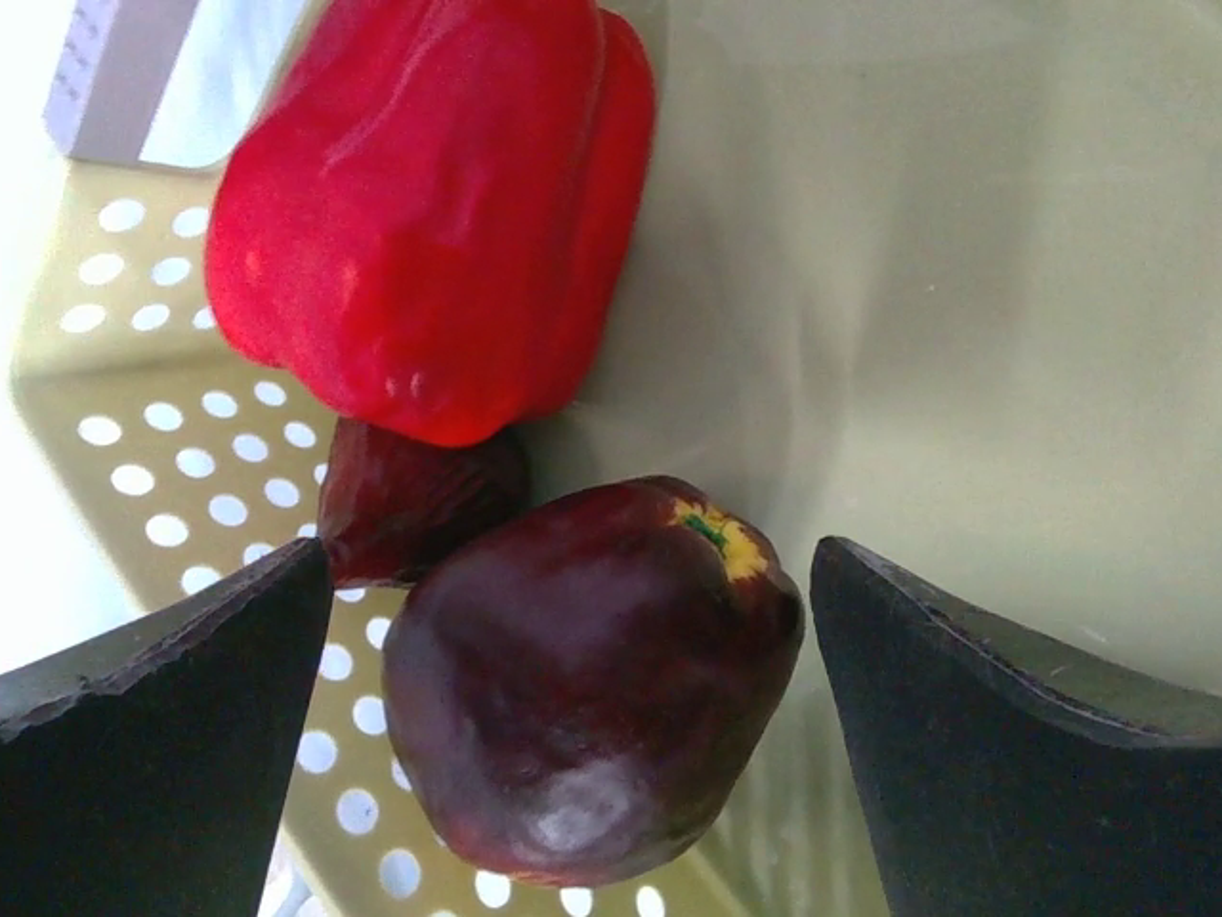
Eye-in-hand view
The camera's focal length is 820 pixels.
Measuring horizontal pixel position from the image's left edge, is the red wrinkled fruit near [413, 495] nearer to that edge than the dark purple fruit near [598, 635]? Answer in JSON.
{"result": "yes"}
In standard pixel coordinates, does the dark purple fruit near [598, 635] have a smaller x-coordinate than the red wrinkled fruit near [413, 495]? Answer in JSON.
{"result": "no"}
